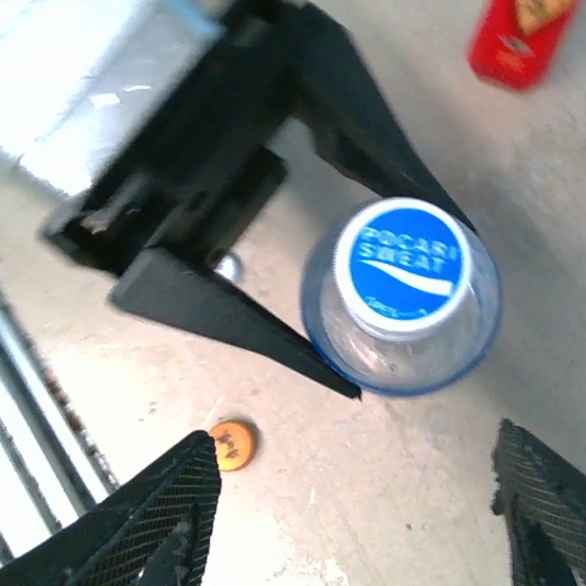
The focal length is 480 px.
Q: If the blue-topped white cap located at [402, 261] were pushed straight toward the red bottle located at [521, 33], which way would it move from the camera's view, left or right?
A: right
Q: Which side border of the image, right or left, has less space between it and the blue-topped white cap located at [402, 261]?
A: right
